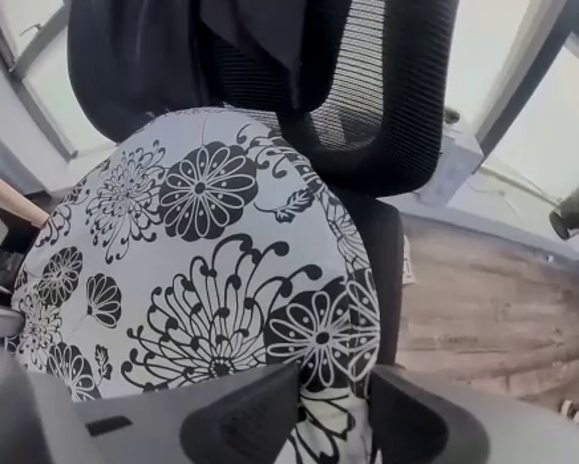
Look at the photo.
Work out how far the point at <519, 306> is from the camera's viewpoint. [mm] Approx. 411 mm.
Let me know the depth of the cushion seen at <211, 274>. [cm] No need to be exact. Approx. 12 cm.
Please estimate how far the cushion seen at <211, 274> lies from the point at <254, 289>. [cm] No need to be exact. Approx. 3 cm.
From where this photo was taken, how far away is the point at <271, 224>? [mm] Approx. 118 mm.
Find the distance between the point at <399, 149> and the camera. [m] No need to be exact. Approx. 0.13 m.
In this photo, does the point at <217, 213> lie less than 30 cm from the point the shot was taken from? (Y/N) Y.
